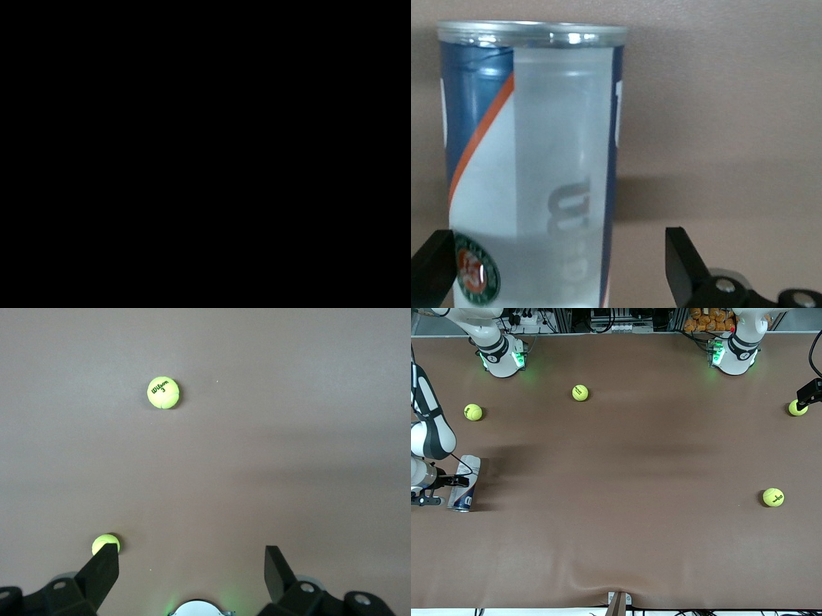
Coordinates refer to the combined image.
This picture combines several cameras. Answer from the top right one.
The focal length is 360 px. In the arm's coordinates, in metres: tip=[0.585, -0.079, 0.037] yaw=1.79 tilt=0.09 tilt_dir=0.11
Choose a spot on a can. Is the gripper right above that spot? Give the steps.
Can: at (531, 159)
Spot straight below the gripper: (561, 235)
Error right in the picture ≈ -0.008 m
Error up in the picture ≈ 0.047 m
Picture right, in the arm's axes = (cos(yaw), sin(yaw)) = (cos(1.79), sin(1.79)) = (-0.217, 0.976)
Picture up, in the arm's axes = (-sin(yaw), cos(yaw)) = (-0.976, -0.217)
Move = error right × picture right + error up × picture up = -0.008 × (-0.217, 0.976) + 0.047 × (-0.976, -0.217) = (-0.044, -0.018) m
Goal = tip + move = (0.585, -0.079) + (-0.044, -0.018) = (0.541, -0.097) m
Distance to move = √((-0.044)² + (-0.018)²) = 0.048 m
Lined up (within 0.02 m)? 0.048 ≥ 0.02, so no
